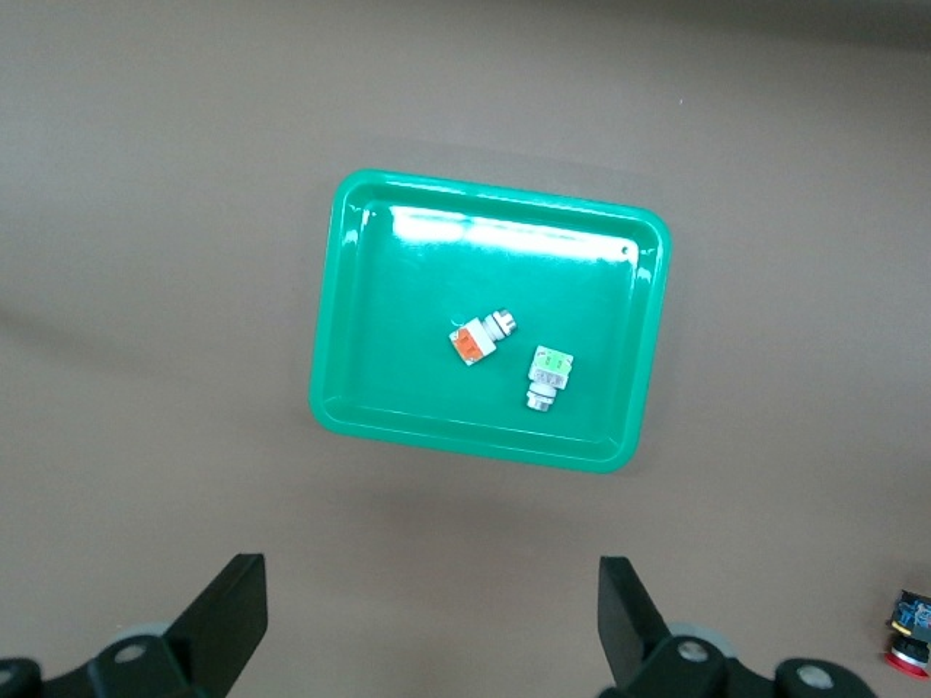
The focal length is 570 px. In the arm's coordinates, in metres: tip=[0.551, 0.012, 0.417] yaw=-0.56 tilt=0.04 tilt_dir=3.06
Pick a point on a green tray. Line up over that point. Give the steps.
Green tray: at (365, 291)
Going straight down, the gripper lands at: (476, 371)
Gap right in the picture ≈ -0.114 m
Gap up in the picture ≈ 0.084 m
Picture right, in the arm's axes = (cos(yaw), sin(yaw)) = (cos(-0.56), sin(-0.56)) = (0.847, -0.531)
Picture up, in the arm's axes = (-sin(yaw), cos(yaw)) = (0.531, 0.847)
Move = gap right * picture right + gap up * picture up = -0.114 * (0.847, -0.531) + 0.084 * (0.531, 0.847) = (-0.052, 0.132) m
Goal = tip + move = (0.551, 0.012) + (-0.052, 0.132) = (0.499, 0.144) m
Distance to move = sqrt((-0.052)^2 + 0.132^2) = 0.142 m
Lined up before moving (within 0.02 m)? 0.142 >= 0.02, so no
